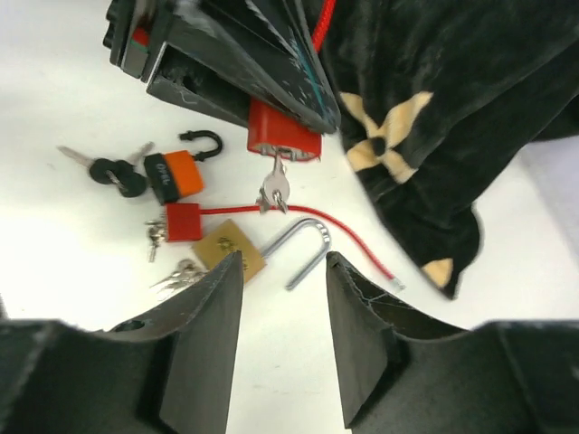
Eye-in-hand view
Query: How much farther off is point (552, 108) than point (275, 62)? [cm] Roughly is fine. Tell me briefly.
Result: 21 centimeters more distance.
Query: Between point (378, 410) and point (329, 385), how far is it? [cm] Roughly is fine. Tell me briefly.
Result: Around 29 centimeters, point to point.
Query: Work out how far point (121, 192) is from the camera's viewpoint. [cm] Roughly is fine. Tell me briefly.
Result: 30 centimeters or so.
Query: Could you work out the distance between point (552, 108) and point (142, 113)? [cm] Roughly is fine. Tell me briefly.
Result: ~41 centimeters
Query: Give me the difference in range between point (476, 325) and point (329, 385), the first being farther. [cm] Roughly is fine. Tell me briefly.
Result: 10 centimeters more distance.
